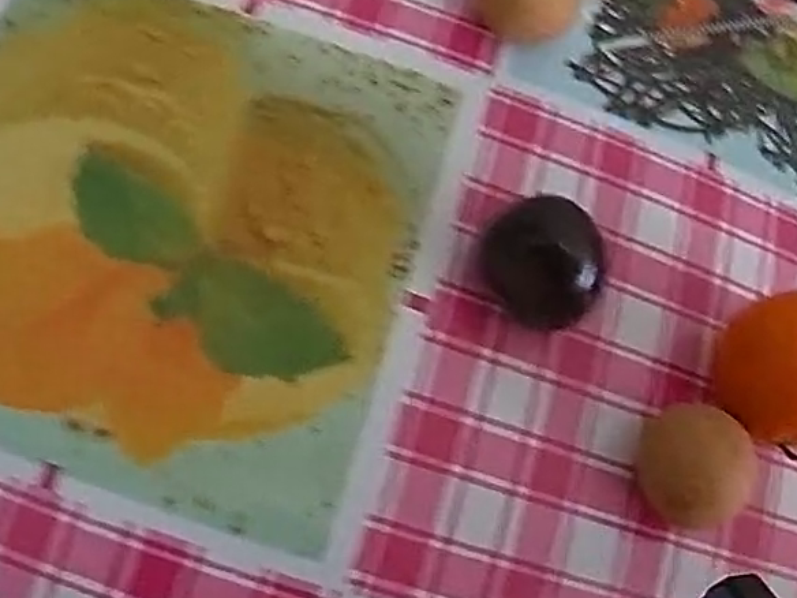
If something is placed just right of the dark cherry near (541,258) in the picture, is it on the side of the dark cherry near (541,258) that faces the orange near (790,362)?
yes
A graduated filter darkens the photo progressively toward its top edge. Which of the orange near (790,362) or the dark cherry near (541,258) gets darkened more?
the dark cherry
Would pushing the dark cherry near (541,258) toward the orange near (790,362) send it rightward in this image?
yes
If this photo were rotated 180 degrees, which would then sit nearer the top edge, the orange near (790,362) or the dark cherry near (541,258)?
the orange
